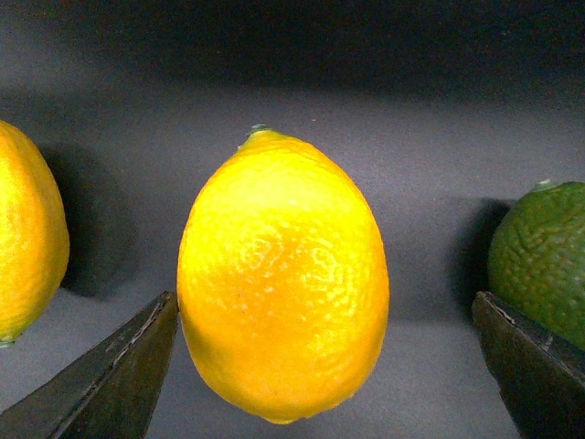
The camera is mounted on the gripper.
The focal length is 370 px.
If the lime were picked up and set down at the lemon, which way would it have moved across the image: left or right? Left
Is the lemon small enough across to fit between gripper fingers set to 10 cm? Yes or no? Yes
